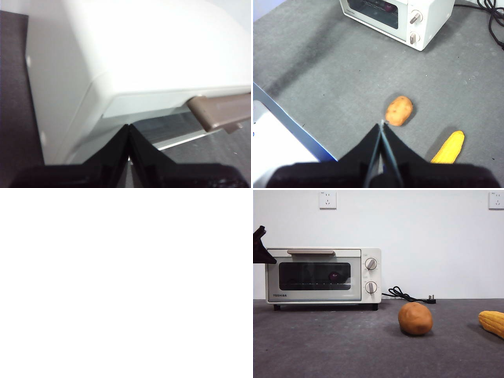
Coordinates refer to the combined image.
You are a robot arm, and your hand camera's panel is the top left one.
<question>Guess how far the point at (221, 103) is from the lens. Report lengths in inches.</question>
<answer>about 5.9 inches</answer>
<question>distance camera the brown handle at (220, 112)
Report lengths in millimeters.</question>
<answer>about 142 millimeters</answer>
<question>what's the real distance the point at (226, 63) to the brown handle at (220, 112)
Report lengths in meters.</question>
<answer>about 0.060 meters</answer>
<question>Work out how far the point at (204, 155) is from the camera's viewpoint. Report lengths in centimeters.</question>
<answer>about 38.8 centimeters</answer>
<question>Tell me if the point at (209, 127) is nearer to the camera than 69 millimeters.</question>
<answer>no</answer>
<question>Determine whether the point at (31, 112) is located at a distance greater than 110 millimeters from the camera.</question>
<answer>yes</answer>
